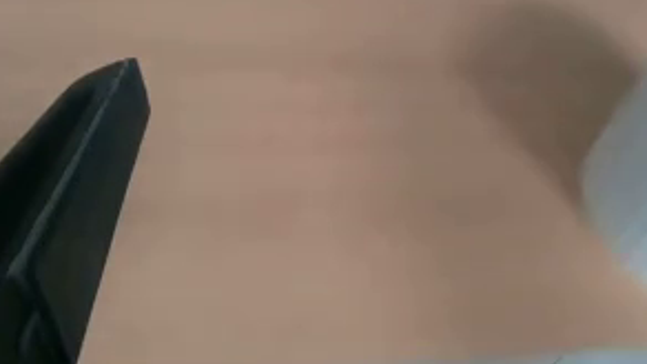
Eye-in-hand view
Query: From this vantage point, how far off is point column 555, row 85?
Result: That's 593 millimeters.
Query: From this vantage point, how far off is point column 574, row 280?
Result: That's 503 millimeters.
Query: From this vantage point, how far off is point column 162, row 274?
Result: That's 474 millimeters.
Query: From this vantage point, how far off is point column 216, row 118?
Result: That's 538 millimeters.
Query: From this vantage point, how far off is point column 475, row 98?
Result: That's 576 millimeters.
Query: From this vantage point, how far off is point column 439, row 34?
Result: That's 608 millimeters.
